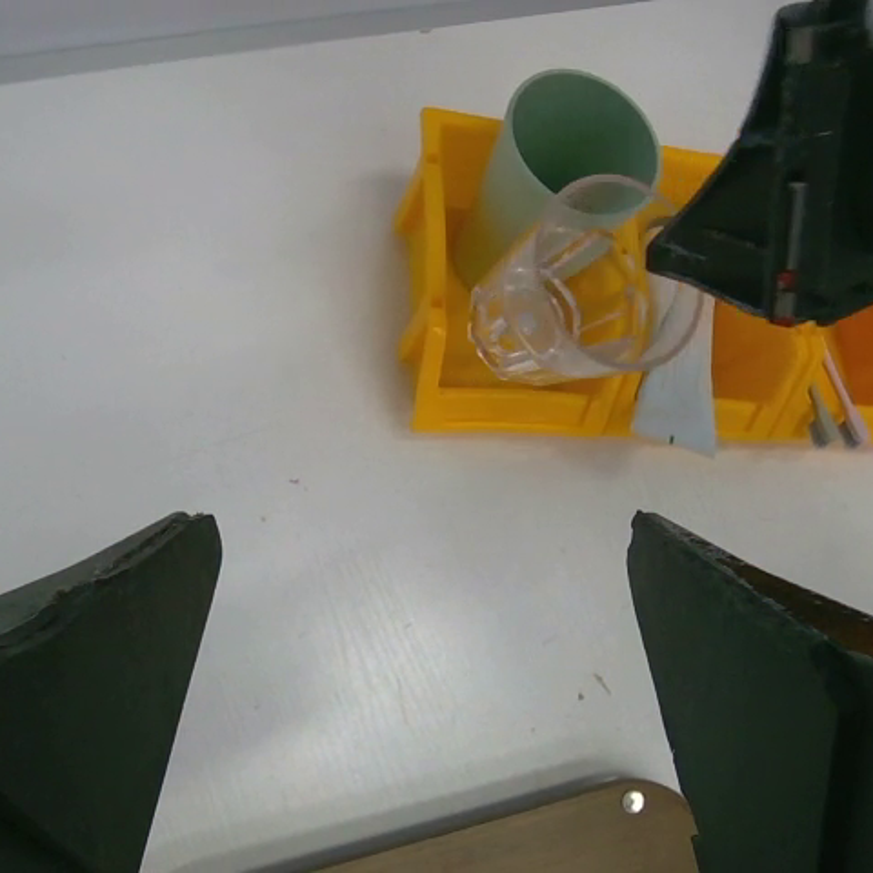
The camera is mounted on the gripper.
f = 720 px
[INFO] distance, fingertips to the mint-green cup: 33 centimeters
